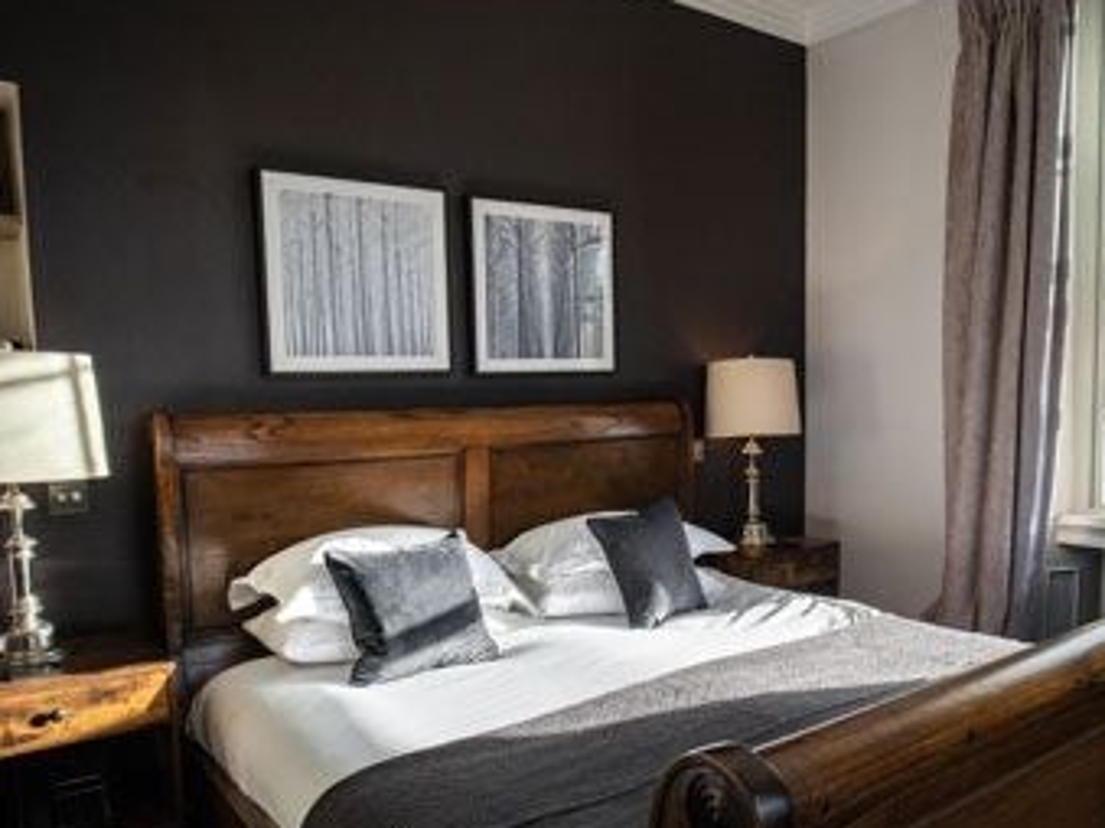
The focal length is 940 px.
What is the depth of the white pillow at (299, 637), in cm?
244.7
